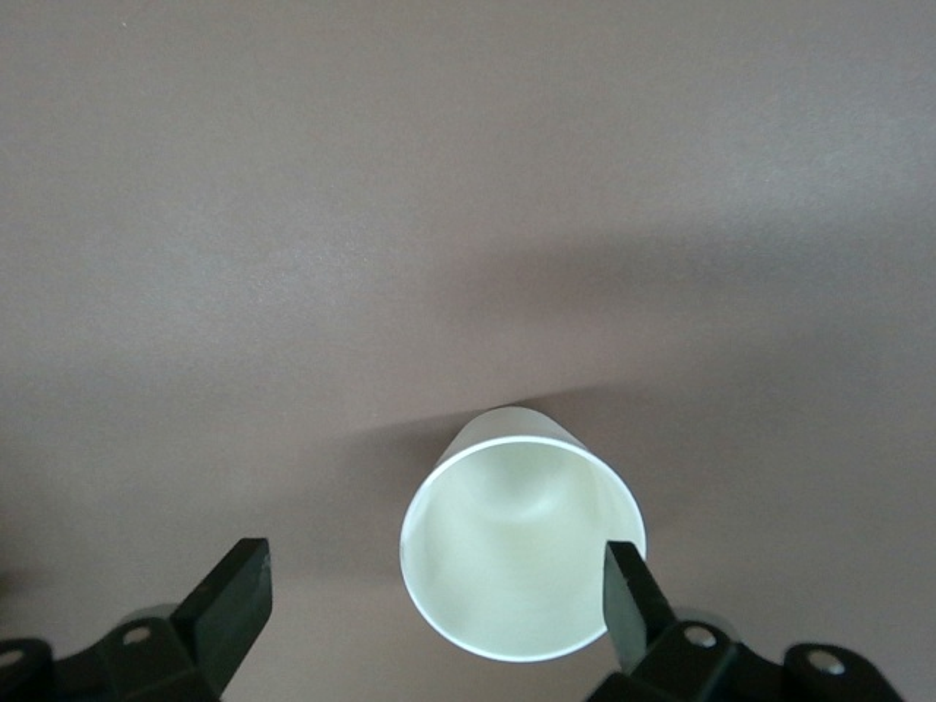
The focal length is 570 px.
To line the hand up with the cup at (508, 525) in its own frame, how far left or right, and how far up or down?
right: 1.0 inches; down: 0.9 inches
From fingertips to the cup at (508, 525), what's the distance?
3.8 inches
